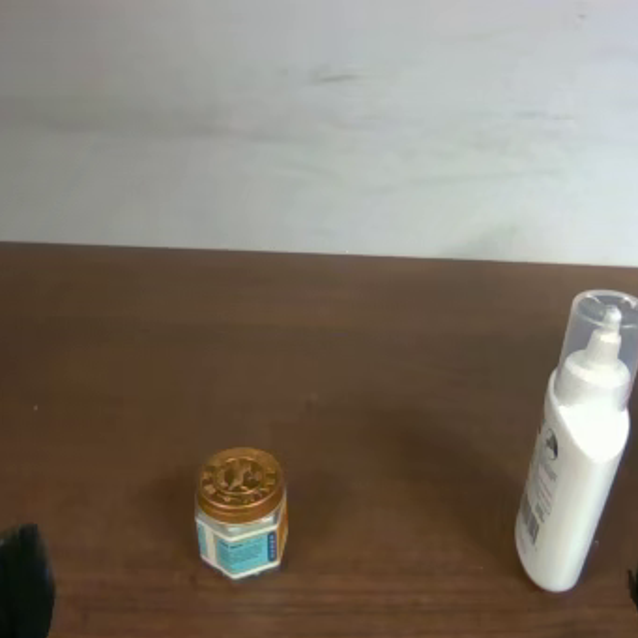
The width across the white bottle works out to 33 millimetres.
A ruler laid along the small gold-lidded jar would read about 59 millimetres.
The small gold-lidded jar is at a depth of 266 millimetres.
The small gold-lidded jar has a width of 40 millimetres.
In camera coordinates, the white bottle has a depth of 239 millimetres.
